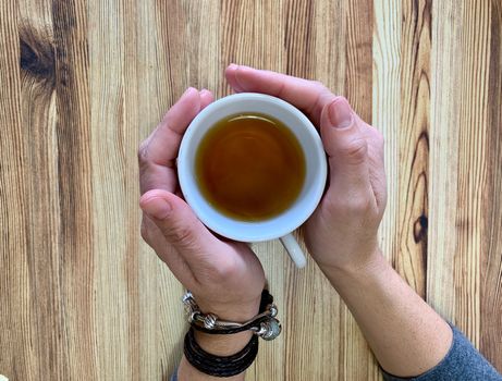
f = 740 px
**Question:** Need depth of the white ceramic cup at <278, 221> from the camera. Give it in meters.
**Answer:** Maybe 0.45 meters.

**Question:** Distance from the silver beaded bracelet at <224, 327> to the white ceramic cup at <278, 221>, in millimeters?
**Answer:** Looks like 78 millimeters.

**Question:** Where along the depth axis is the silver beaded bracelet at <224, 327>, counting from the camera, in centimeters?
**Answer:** Close to 47 centimeters.

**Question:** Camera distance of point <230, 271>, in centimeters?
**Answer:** It's about 45 centimeters away.

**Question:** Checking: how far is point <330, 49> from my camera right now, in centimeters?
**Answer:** 52 centimeters.

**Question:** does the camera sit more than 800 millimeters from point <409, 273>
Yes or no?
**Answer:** no

